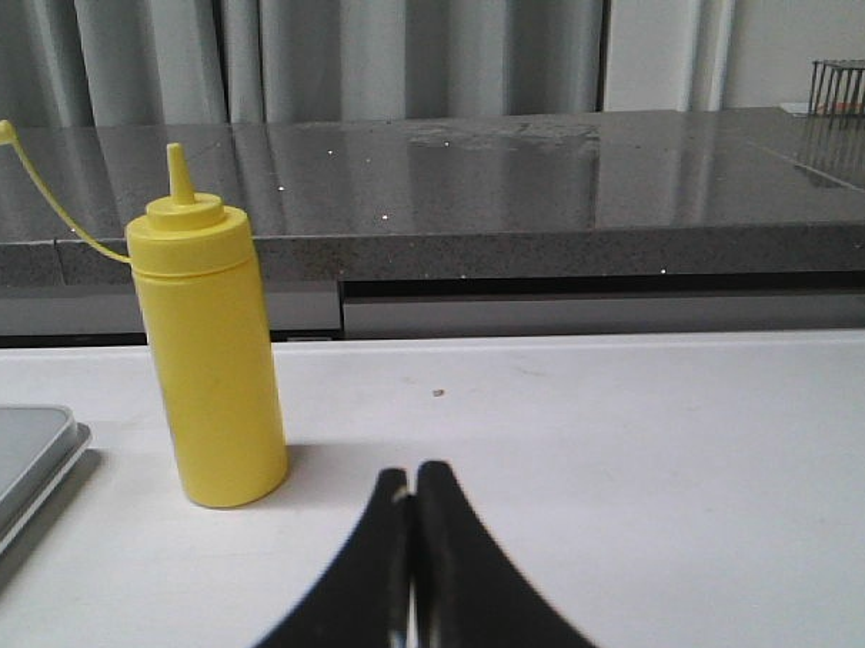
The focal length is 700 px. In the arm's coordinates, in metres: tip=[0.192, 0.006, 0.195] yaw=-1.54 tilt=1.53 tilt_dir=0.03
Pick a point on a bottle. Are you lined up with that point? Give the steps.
Bottle: pixel (194, 264)
Spot straight below the gripper: below the image
Offset right in the image ≈ -0.112 m
Offset up in the image ≈ 0.229 m
Image right, in the arm's axes = (cos(yaw), sin(yaw)) = (cos(-1.54), sin(-1.54)) = (0.031, -1.000)
Image up, in the arm's axes = (-sin(yaw), cos(yaw)) = (1.000, 0.031)
Move = offset right × image right + offset up × image up = -0.112 × (0.031, -1.000) + 0.229 × (1.000, 0.031) = (0.226, 0.119) m
Target = tip + move = (0.192, 0.006) + (0.226, 0.119) = (0.418, 0.125) m
Distance to move = √(0.226² + 0.119²) = 0.255 m
Lined up (within 0.02 m)? 0.255 ≥ 0.02, so no
